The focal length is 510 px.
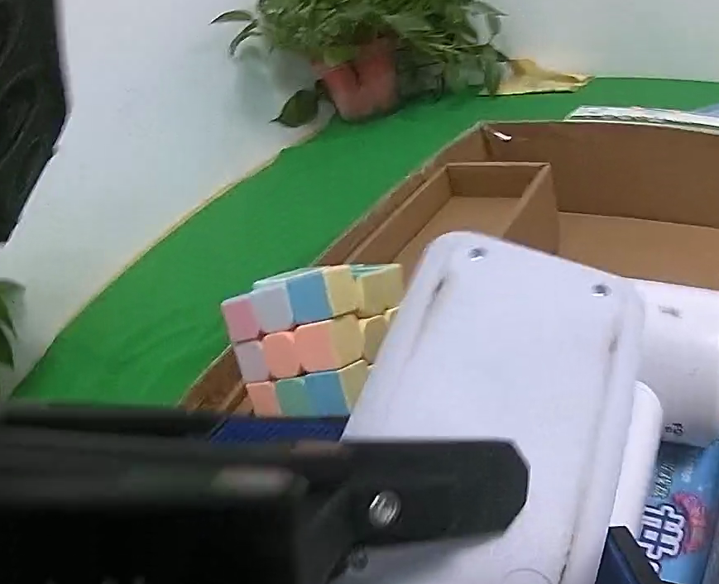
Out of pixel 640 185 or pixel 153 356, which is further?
pixel 153 356

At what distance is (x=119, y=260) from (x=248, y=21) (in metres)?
0.54

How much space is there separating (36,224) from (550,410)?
0.86m

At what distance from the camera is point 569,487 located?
0.301 ft

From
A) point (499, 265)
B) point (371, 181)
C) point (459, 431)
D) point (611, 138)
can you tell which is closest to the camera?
point (459, 431)

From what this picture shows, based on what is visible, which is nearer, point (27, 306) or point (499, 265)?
point (499, 265)

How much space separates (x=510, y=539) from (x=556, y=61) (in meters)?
1.02

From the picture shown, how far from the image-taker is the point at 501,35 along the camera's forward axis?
0.93 metres

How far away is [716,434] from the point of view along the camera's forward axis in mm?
142

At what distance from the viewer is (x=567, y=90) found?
2.669ft

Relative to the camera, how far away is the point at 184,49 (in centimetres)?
86.0

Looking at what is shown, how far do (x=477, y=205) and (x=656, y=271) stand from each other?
0.455 feet

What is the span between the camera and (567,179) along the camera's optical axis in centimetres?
38.9

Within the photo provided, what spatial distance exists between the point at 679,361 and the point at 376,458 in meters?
0.13

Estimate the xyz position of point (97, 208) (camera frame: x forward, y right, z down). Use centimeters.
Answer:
(80.0, -46.4, -16.3)

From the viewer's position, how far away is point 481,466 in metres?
0.08

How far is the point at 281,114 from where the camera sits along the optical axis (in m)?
1.05

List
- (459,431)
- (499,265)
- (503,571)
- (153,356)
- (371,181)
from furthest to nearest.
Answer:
(371,181), (153,356), (499,265), (459,431), (503,571)

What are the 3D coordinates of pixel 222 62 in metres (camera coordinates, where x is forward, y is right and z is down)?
(0.925, -0.289, -0.469)

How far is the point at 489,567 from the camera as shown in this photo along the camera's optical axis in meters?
0.09

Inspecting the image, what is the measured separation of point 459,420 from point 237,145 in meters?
0.99

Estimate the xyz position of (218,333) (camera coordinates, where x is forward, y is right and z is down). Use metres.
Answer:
(0.490, -0.140, 0.037)
